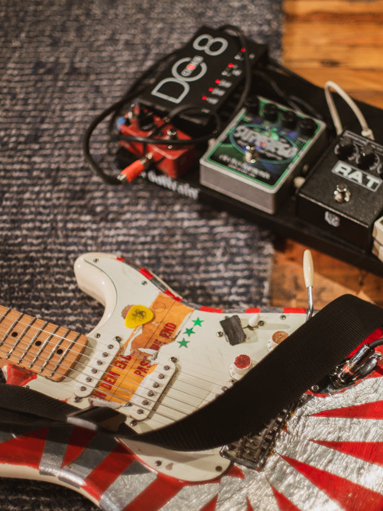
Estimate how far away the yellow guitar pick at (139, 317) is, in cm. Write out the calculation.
Edge pixels: (125, 316), (153, 316)
Real size ≈ 4.9 cm
Size in pixels = 153 − 125 = 28 px
Focal length ≈ 580 px
Distance from the camera = focal length × real size / size in pixels = 580 × 4.9 / 28 = 101.5 cm
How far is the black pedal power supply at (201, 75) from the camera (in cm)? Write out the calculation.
Edge pixels: (138, 101), (265, 46)
Real size ≈ 30.3 cm
Size in pixels = √((265 − 138)² + (101 − 46)²) = 138 px
Distance from the camera = focal length × real size / size in pixels = 580 × 30.3 / 138 = 127.3 cm
